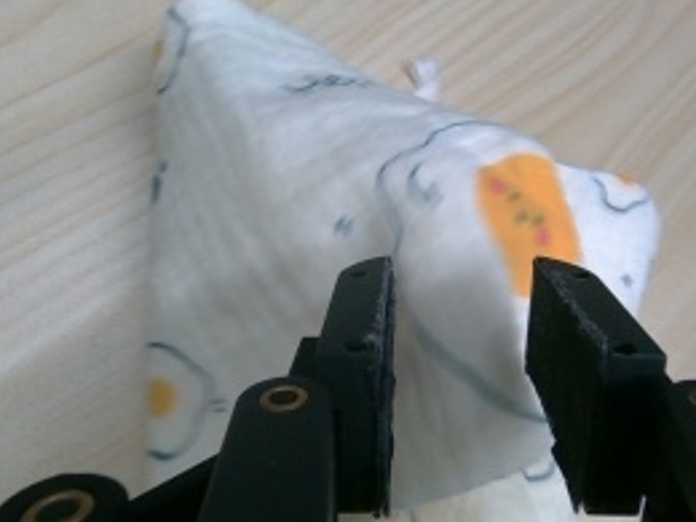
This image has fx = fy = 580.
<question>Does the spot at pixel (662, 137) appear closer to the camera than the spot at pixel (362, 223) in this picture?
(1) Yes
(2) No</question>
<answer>(2)</answer>
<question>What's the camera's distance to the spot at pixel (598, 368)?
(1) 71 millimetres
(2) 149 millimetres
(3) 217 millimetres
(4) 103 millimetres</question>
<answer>(1)</answer>
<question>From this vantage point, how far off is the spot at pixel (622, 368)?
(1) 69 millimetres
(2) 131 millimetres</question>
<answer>(1)</answer>
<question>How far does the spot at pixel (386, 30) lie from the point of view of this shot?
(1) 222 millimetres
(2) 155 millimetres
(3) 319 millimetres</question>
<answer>(1)</answer>
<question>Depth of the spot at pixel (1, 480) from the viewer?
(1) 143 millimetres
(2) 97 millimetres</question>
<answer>(1)</answer>
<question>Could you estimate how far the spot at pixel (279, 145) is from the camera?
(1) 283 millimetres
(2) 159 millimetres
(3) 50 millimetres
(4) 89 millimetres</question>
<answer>(2)</answer>
